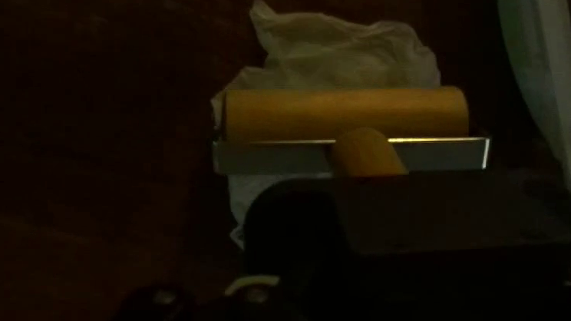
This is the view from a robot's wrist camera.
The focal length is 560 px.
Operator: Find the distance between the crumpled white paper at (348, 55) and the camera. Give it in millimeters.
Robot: 278 millimeters
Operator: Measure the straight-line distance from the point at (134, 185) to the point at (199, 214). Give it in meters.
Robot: 0.036 meters
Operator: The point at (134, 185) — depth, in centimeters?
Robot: 29.1 centimeters
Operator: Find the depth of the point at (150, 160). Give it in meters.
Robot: 0.291 meters
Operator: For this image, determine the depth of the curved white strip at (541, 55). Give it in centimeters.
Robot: 27.6 centimeters
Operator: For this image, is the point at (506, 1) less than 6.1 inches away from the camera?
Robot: No
